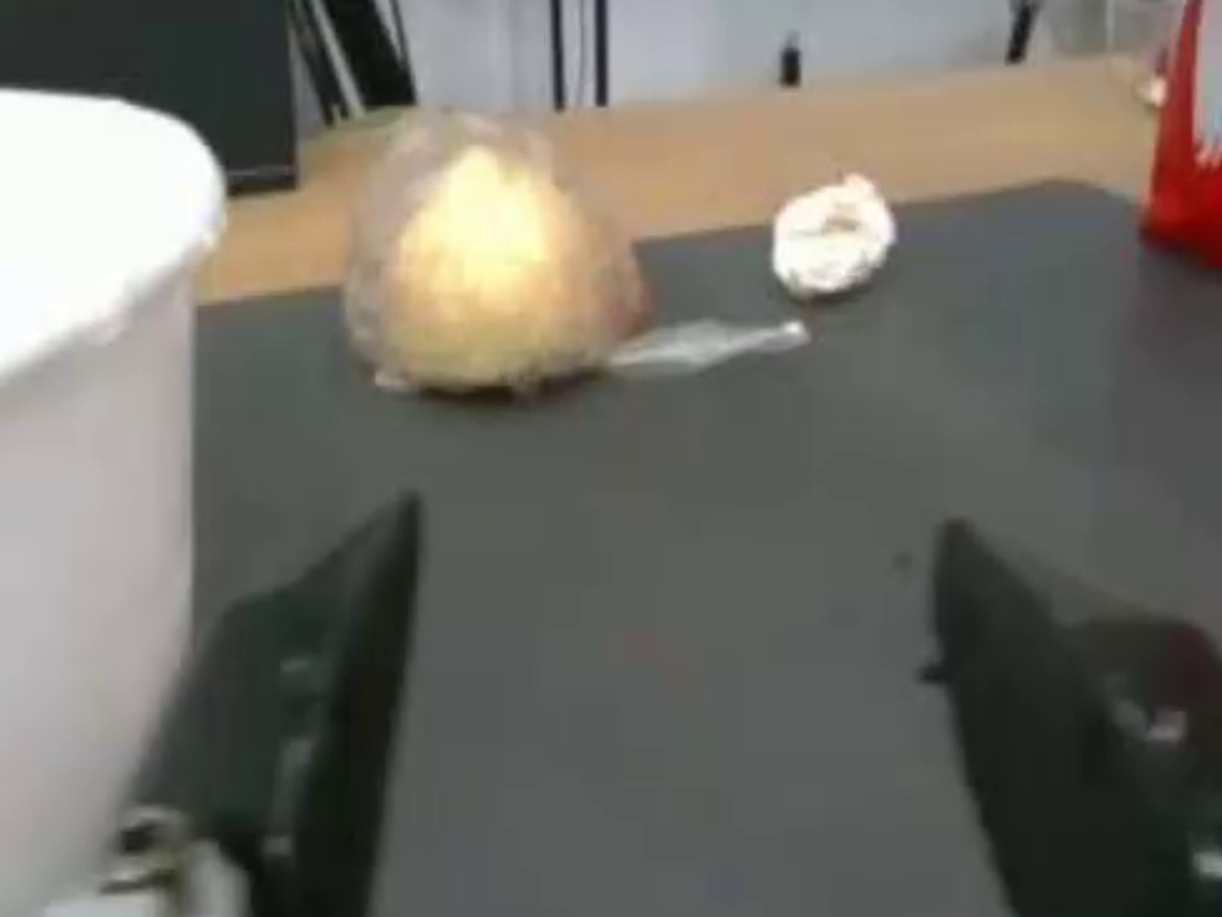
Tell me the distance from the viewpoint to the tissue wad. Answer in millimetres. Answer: 490 mm
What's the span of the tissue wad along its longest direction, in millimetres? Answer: 52 mm
